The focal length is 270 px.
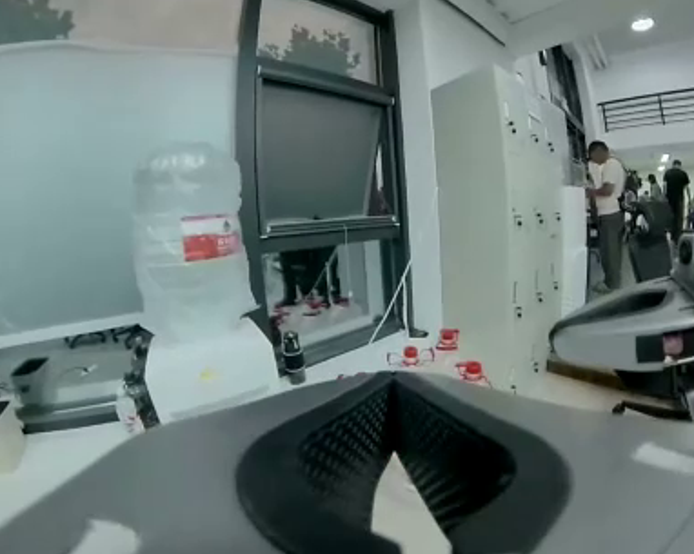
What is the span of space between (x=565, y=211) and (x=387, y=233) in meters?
1.30

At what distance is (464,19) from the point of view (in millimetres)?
1410

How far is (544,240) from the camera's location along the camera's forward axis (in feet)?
4.33

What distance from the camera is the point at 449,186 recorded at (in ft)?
4.34

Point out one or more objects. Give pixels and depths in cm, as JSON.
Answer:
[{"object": "dispenser", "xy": [206, 367], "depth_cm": 60.2}]

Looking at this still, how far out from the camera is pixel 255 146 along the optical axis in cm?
113.9

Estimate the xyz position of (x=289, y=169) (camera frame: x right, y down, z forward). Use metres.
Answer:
(-0.307, -0.546, 1.359)

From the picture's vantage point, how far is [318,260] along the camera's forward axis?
172.7 cm

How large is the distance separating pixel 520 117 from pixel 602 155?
1862 mm

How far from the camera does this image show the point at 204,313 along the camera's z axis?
641mm

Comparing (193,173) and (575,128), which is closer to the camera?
(193,173)

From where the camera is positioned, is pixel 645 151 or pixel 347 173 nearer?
pixel 347 173

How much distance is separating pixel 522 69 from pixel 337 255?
264.2 cm

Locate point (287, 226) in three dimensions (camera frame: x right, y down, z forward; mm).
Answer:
(-282, -236, 1288)

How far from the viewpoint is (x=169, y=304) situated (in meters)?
0.60

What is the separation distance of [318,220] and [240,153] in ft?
1.64

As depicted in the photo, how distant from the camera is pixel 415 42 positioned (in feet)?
4.21
